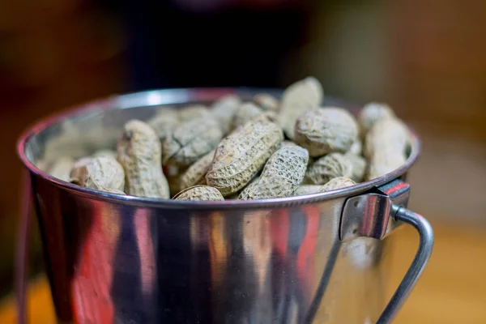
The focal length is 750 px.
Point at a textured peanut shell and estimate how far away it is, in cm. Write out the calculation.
Position in the image: (243, 155)
Opposite edges: (213, 185), (274, 123)
Apparent size = √((274 − 213)² + (185 − 123)²) = 87 px
Physical size ≈ 3.3 cm
Depth = focal length × physical size / apparent size = 750 × 3.3 / 87 = 28.4 cm
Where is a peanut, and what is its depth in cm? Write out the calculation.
Position in the image: (142, 161)
Opposite edges: (131, 120), (151, 197)
Apparent size = √((151 − 131)² + (197 − 120)²) = 80 px
Physical size ≈ 3.2 cm
Depth = focal length × physical size / apparent size = 750 × 3.2 / 80 = 30.0 cm
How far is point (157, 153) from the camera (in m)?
0.304
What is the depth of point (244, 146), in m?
0.286
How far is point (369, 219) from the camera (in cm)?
25.3
